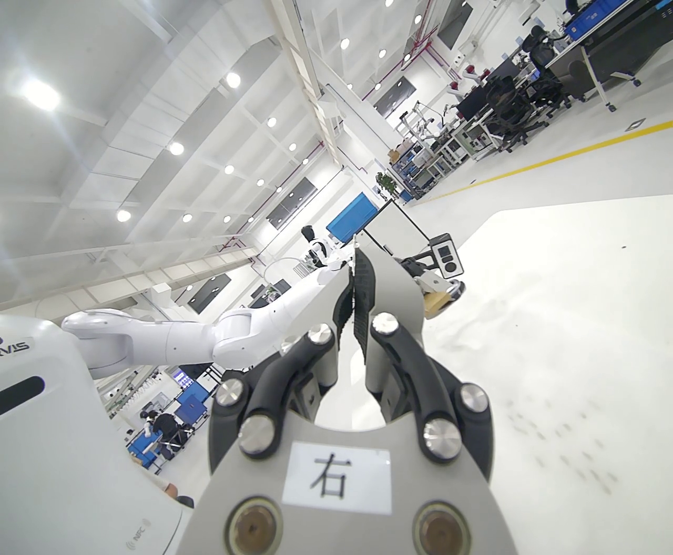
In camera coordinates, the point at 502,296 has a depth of 0.413 metres.
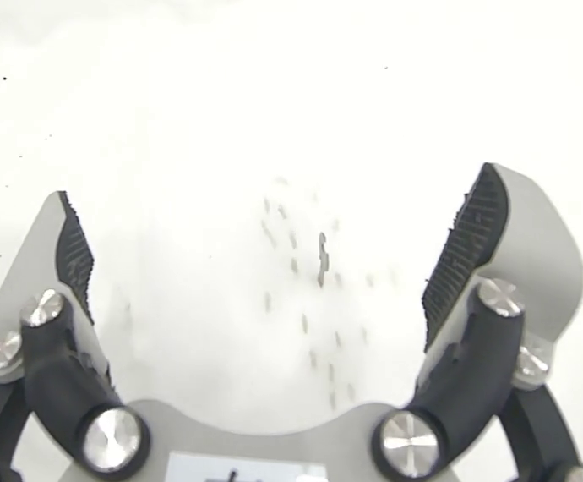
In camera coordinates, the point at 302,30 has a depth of 0.271 metres.
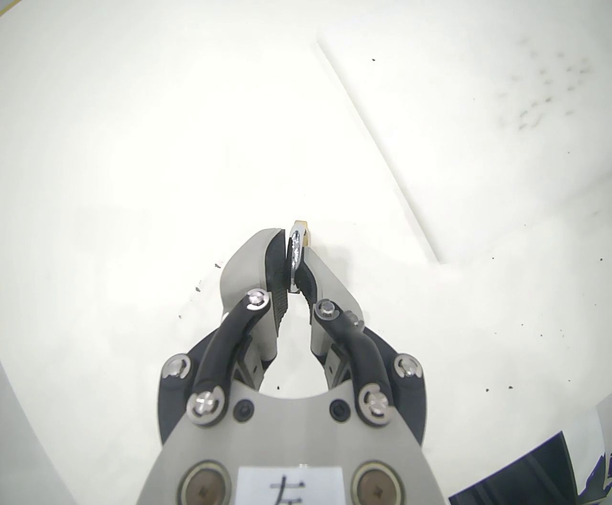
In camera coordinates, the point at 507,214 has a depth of 0.167 metres.
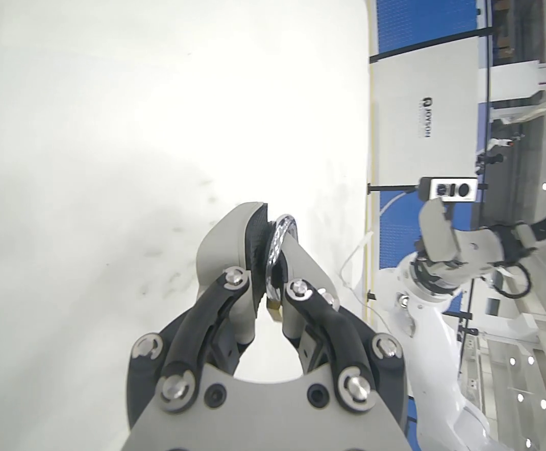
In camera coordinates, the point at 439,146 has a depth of 2.551 metres.
